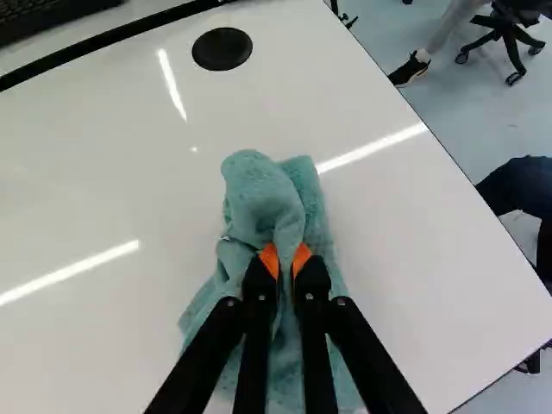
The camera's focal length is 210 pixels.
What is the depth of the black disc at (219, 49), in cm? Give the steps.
Physical size ≈ 9.1 cm
Edge pixels: (191, 49), (252, 49)
Apparent size = 252 − 191 = 61 px
Distance from the camera = focal length × physical size / apparent size = 210 × 9.1 / 61 = 31.3 cm
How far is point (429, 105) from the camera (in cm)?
121.4
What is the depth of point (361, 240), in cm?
22.0
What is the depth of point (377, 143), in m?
0.26
